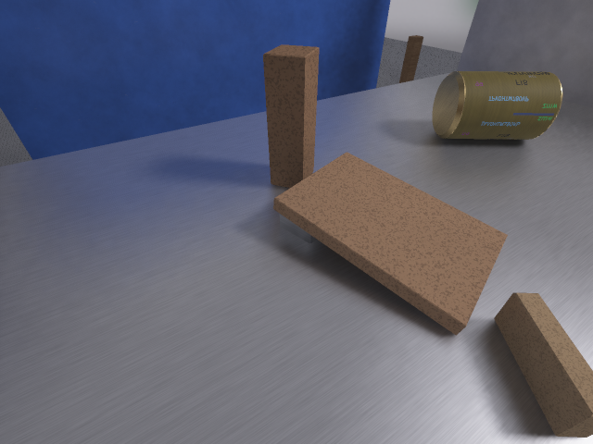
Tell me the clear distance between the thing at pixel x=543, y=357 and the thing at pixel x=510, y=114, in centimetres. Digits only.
22.9

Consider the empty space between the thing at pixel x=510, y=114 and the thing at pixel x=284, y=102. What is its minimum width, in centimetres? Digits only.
16.6

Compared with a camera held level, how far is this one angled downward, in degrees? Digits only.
40

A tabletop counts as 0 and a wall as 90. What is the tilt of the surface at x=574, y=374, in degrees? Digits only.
1

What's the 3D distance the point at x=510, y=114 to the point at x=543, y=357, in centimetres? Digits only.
28.1

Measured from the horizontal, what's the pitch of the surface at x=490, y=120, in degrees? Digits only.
85

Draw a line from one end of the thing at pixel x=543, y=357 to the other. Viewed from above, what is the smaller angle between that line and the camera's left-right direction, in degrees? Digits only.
88

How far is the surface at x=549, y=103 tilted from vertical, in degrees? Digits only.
25

